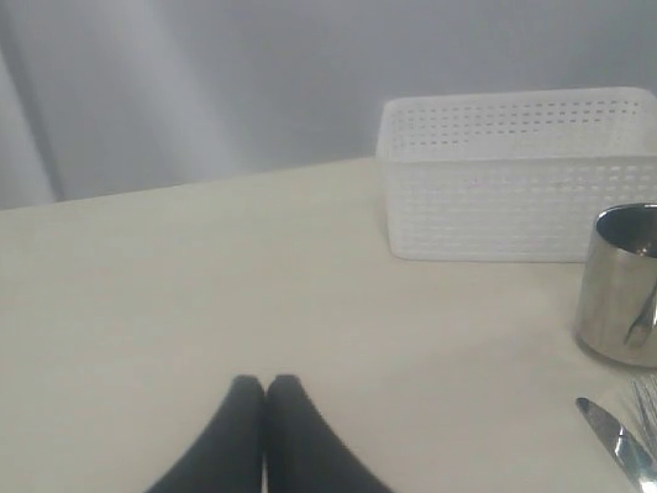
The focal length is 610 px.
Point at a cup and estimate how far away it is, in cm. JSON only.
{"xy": [625, 283], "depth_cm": 33.7}
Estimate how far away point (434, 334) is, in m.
0.42
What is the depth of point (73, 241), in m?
0.59
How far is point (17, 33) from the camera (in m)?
0.86
